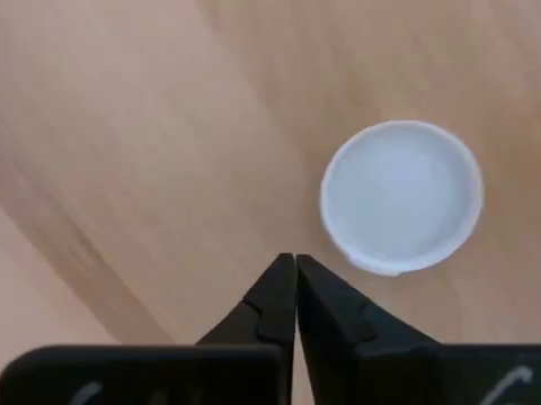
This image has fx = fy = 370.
Operator: Point (46,320) vs the white-capped bottle located at (401,196): is the first one nearer the camera? (Y/N)
Robot: N
Operator: Point (20,150) vs point (334,90): is the first one nearer the camera? (Y/N)
Robot: N
Operator: Point (510,119) vs point (107,208): is the first one nearer the camera? (Y/N)
Robot: Y
Operator: Point (416,254) vs point (122,42): is the first one nearer the camera? (Y/N)
Robot: Y
